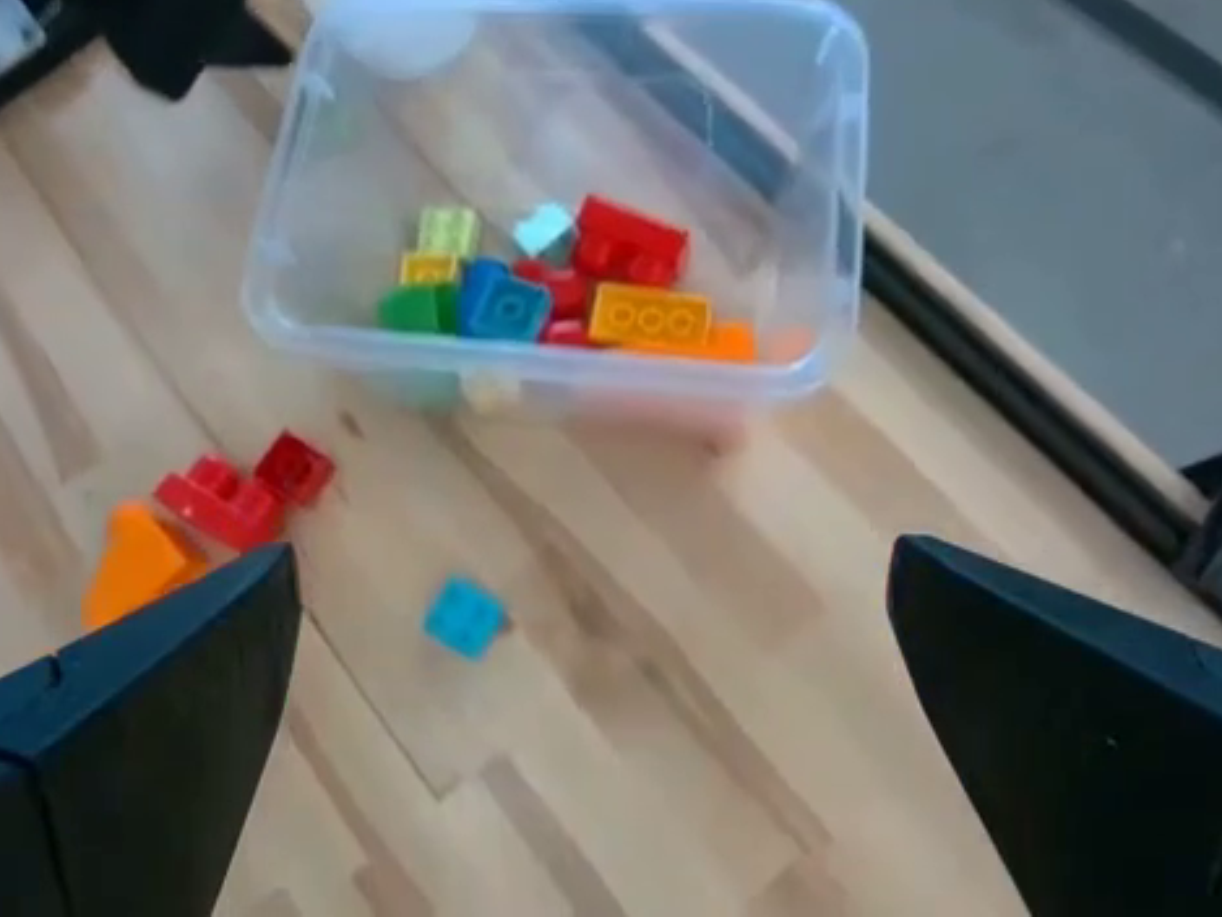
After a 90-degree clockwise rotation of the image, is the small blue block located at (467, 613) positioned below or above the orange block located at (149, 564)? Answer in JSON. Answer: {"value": "below"}
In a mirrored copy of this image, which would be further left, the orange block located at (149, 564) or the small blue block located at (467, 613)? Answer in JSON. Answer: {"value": "the small blue block"}
